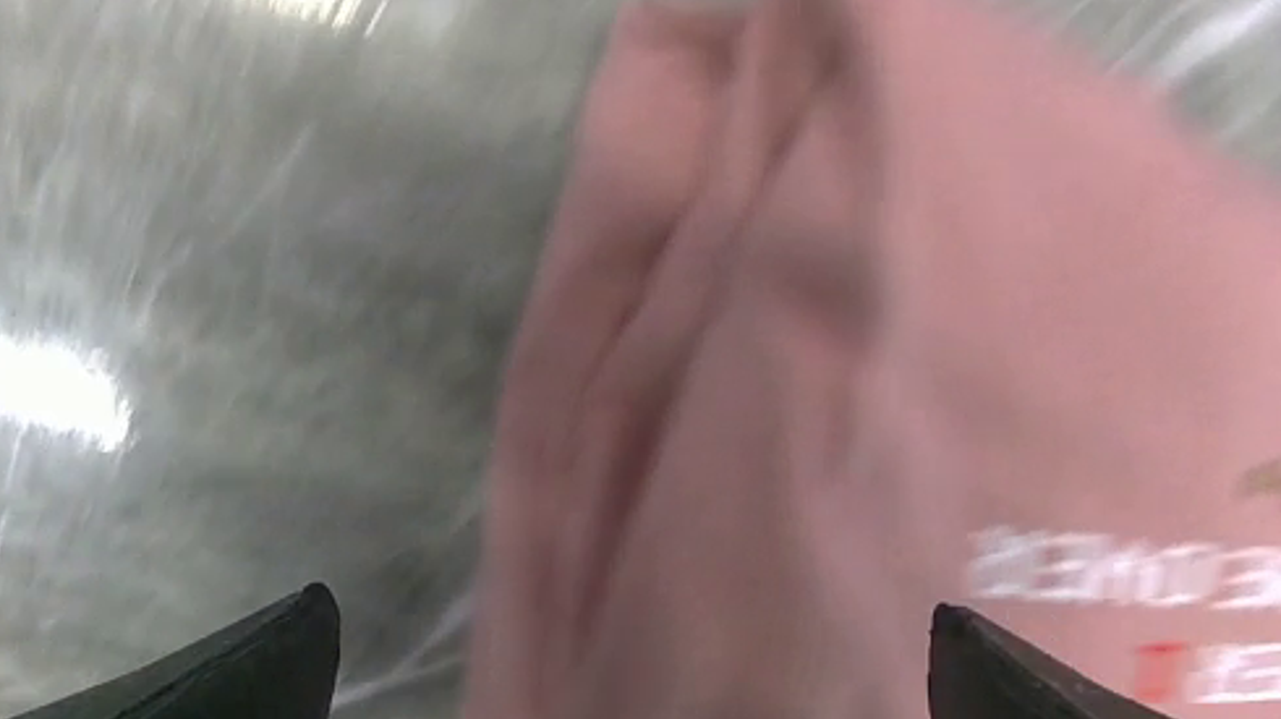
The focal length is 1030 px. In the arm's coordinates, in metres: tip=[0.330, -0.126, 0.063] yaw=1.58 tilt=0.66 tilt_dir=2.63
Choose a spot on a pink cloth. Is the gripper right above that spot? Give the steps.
Pink cloth: at (911, 322)
Going straight down, the gripper lands at: (566, 540)
Gap right in the picture ≈ 0.053 m
Gap up in the picture ≈ 0.039 m
Picture right, in the arm's axes = (cos(yaw), sin(yaw)) = (cos(1.58), sin(1.58)) = (-0.009, 1.000)
Picture up, in the arm's axes = (-sin(yaw), cos(yaw)) = (-1.000, -0.009)
Move = gap right · picture right + gap up · picture up = 0.053 · (-0.009, 1.000) + 0.039 · (-1.000, -0.009) = (-0.039, 0.053) m
Goal = tip + move = (0.330, -0.126) + (-0.039, 0.053) = (0.291, -0.073) m
Distance to move = √((-0.039)² + 0.053²) = 0.066 m
Lined up (within 0.02 m)? 0.066 ≥ 0.02, so no
